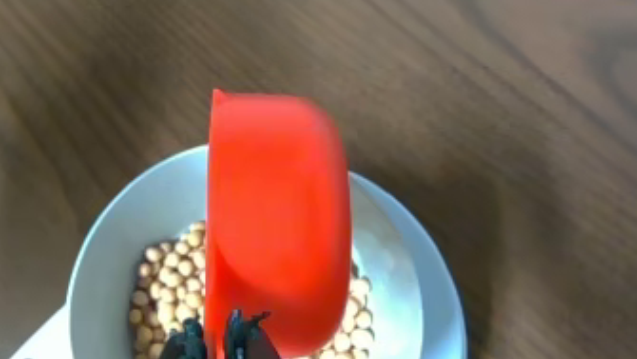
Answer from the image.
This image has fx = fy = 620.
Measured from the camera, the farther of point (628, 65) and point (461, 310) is point (628, 65).
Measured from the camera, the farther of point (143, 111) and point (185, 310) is point (143, 111).
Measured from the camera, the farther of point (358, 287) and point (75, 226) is point (75, 226).
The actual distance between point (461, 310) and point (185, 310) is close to 11.1 centimetres.
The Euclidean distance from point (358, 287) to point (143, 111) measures 16.0 centimetres.
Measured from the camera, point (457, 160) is 31.5 centimetres away.
